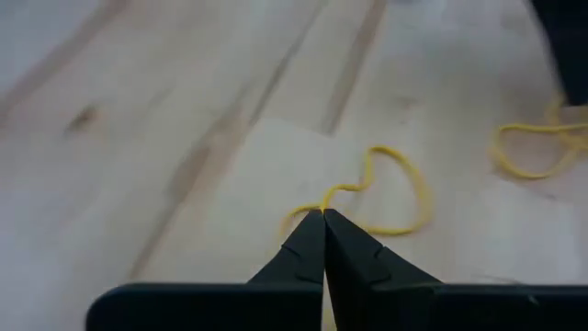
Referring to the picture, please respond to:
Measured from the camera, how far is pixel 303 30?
7.93 inches

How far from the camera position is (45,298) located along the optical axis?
10.9cm

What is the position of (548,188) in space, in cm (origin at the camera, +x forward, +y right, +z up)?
(15.7, 13.5, -1.0)

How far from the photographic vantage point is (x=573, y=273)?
0.134 m

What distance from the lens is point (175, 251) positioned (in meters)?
0.126

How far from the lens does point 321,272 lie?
6.3cm

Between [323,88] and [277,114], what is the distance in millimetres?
34

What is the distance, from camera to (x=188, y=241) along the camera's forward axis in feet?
0.422

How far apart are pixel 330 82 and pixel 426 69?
67 mm

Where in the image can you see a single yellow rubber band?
(395, 184)

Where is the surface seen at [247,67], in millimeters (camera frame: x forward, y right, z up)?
(183, -30, 62)

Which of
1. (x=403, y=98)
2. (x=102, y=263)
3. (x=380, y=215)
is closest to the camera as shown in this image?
(x=102, y=263)

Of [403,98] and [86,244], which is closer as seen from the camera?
[86,244]

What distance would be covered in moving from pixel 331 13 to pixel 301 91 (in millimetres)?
77

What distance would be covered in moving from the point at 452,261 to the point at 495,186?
0.052 m

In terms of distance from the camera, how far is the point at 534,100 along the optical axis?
18.8cm

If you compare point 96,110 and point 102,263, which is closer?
point 102,263

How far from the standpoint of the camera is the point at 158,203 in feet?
0.446
